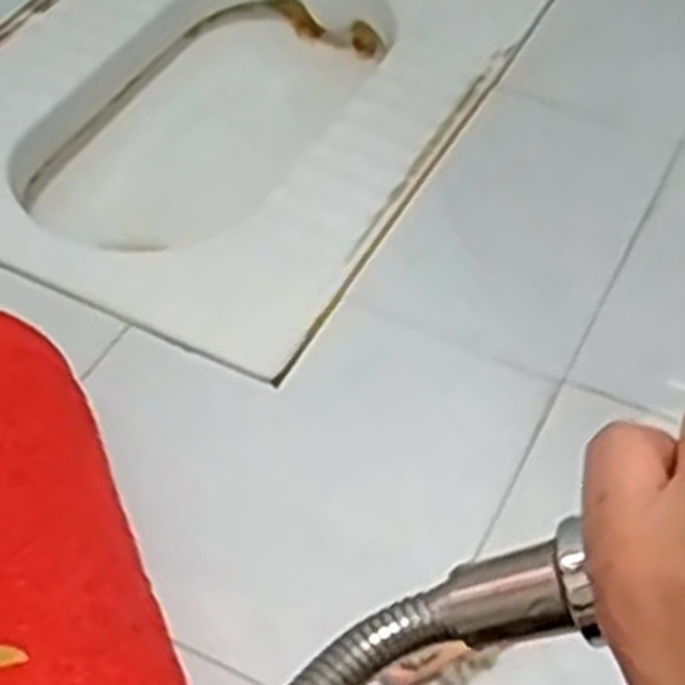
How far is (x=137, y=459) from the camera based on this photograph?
77.9cm

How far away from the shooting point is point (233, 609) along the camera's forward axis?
0.711 meters

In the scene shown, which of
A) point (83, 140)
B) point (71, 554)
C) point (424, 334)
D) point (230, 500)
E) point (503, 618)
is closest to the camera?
point (503, 618)

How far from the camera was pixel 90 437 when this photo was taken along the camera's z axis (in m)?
0.719

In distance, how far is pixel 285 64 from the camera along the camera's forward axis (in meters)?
1.161

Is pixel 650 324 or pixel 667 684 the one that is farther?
pixel 650 324

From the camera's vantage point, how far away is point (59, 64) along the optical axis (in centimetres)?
107.8

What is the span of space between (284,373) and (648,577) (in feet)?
1.979

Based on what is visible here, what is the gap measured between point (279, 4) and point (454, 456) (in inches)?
25.88

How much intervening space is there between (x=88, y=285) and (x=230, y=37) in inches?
16.37

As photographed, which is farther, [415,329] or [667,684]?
[415,329]

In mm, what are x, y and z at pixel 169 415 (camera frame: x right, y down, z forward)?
(-118, 50, 801)

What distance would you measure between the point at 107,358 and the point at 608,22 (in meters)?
0.706

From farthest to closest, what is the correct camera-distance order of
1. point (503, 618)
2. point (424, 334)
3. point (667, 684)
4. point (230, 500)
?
point (424, 334), point (230, 500), point (503, 618), point (667, 684)

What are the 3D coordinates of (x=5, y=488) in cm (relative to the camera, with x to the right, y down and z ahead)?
(-18.9, 8.2, 66.0)

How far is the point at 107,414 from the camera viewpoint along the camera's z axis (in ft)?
2.613

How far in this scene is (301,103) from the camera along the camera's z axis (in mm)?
1076

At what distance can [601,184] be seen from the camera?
3.189ft

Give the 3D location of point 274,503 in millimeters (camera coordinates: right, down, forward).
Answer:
(-44, 104, 760)

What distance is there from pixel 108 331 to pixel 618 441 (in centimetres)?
65.3

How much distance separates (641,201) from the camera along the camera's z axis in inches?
37.75

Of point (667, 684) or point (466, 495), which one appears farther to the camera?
point (466, 495)

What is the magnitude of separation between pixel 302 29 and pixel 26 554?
0.778 metres
